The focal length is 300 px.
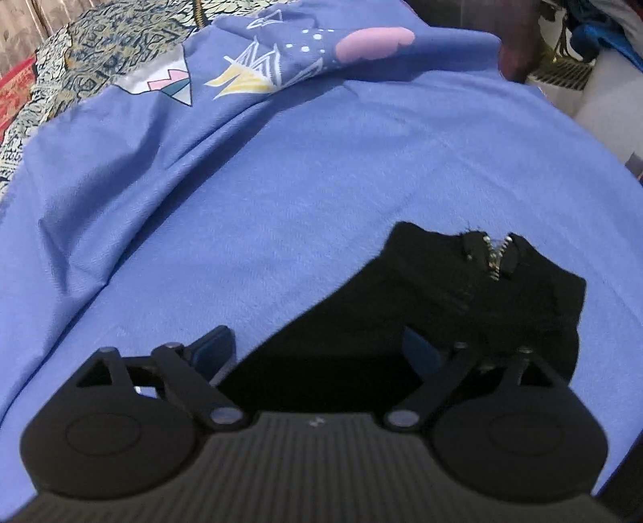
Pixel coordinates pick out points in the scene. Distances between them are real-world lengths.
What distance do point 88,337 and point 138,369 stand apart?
156mm

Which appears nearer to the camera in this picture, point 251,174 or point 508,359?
point 508,359

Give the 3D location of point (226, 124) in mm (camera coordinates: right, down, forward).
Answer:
(-78, -118, 239)

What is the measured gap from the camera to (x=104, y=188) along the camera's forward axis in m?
0.202

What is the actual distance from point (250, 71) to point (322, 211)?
163 millimetres

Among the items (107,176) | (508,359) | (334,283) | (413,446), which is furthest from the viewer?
(107,176)

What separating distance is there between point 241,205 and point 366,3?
0.324 m

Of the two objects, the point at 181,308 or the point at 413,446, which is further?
the point at 181,308

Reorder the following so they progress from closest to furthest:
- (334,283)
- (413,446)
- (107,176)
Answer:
(413,446)
(334,283)
(107,176)

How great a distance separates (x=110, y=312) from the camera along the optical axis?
0.183 metres

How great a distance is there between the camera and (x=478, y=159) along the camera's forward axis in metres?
0.209

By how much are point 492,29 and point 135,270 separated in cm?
49.6

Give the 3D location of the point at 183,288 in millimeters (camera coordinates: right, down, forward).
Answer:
(-87, 20, 187)

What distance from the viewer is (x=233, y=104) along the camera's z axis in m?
0.238

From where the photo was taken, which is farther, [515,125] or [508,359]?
[515,125]

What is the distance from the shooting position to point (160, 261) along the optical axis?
0.200m

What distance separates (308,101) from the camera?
0.258m

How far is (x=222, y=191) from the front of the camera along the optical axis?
22.5cm

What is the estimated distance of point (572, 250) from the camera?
162mm

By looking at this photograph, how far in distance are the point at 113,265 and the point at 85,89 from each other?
25.7 centimetres

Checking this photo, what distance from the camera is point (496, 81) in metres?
0.260

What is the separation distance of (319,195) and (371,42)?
0.575 ft

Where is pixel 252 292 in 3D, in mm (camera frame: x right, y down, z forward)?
(-37, 21, 180)
